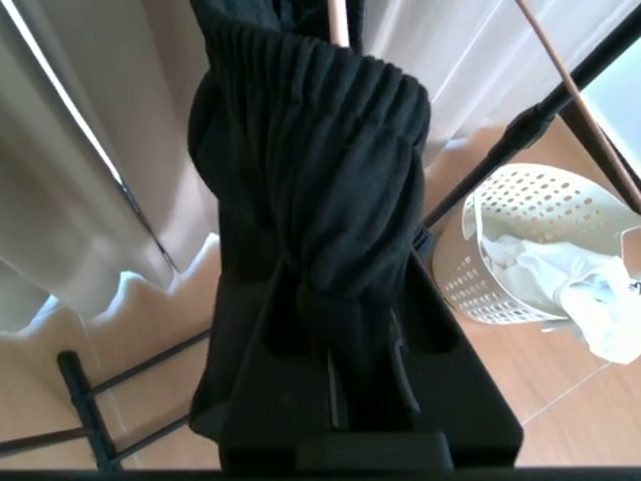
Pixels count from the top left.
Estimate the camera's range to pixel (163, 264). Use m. 1.039 meters.
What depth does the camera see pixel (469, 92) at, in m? 1.028 meters.
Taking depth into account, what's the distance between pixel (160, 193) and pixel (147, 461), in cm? 67.9 centimeters.
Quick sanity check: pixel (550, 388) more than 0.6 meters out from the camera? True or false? True.
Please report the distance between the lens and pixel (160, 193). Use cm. 78.4 centimeters.
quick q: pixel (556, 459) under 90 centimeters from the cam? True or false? False.
